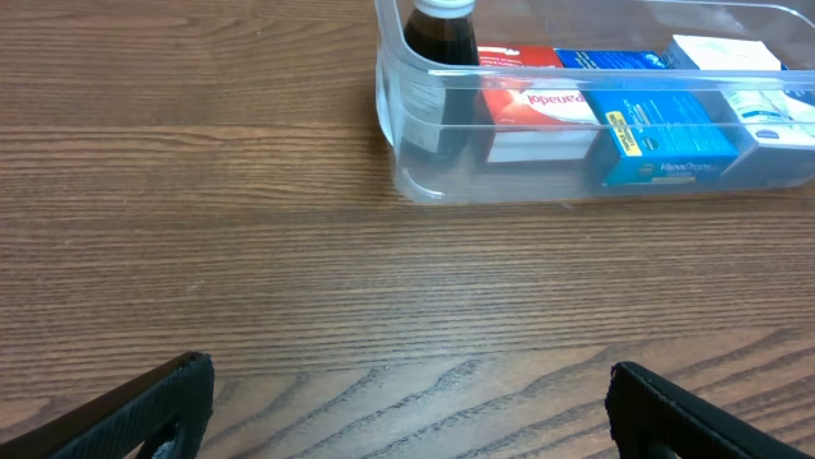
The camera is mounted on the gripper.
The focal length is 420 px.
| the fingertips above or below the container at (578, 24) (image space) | below |
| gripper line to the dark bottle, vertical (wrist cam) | up by 2.7 in |
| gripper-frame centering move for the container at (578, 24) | right by 4.7 in, then up by 3.0 in |
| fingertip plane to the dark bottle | 5.9 in |
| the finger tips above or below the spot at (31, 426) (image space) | above |
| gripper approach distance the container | 10.0 in |
